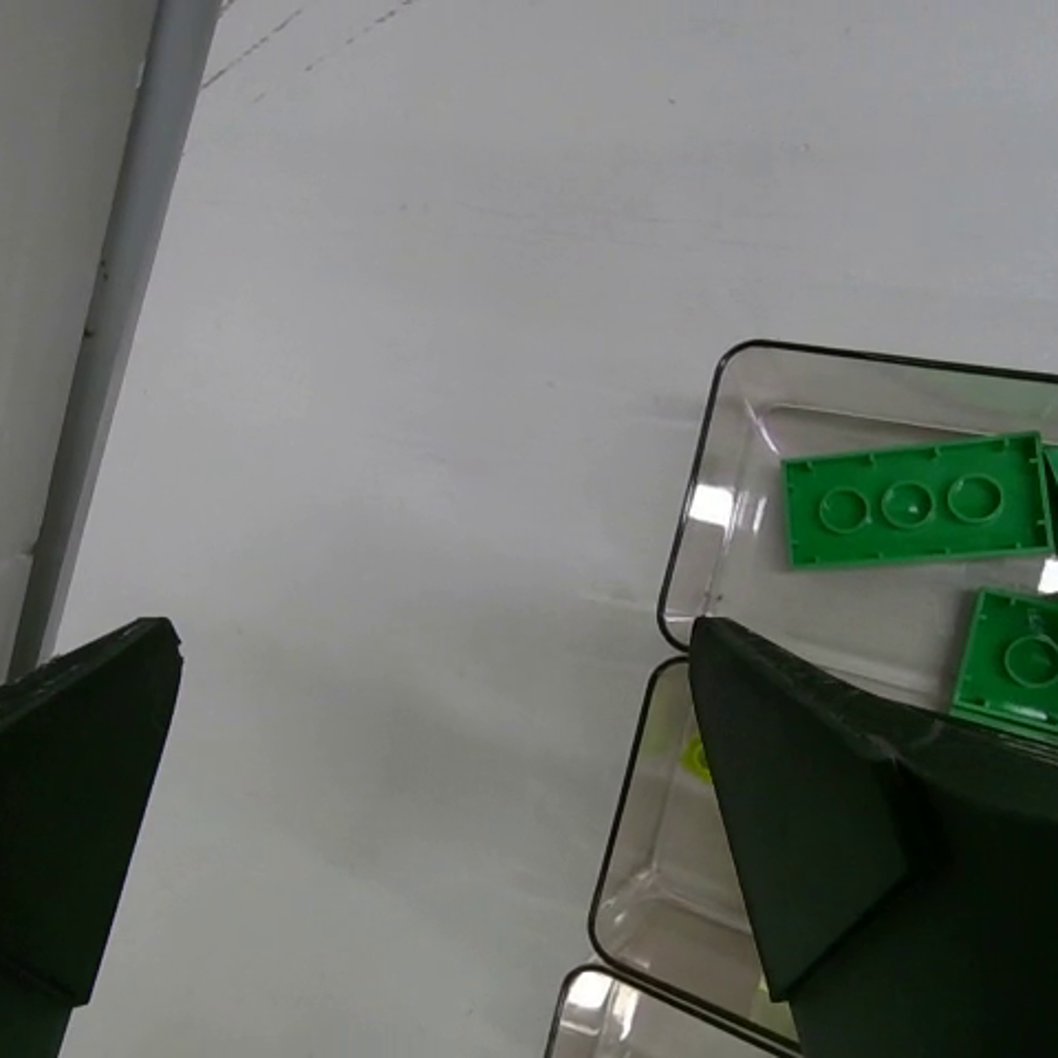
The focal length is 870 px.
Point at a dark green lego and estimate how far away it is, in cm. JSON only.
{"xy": [951, 501], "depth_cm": 22.5}
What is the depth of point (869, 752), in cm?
8.6
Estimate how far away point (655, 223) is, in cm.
28.1
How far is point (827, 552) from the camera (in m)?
0.239
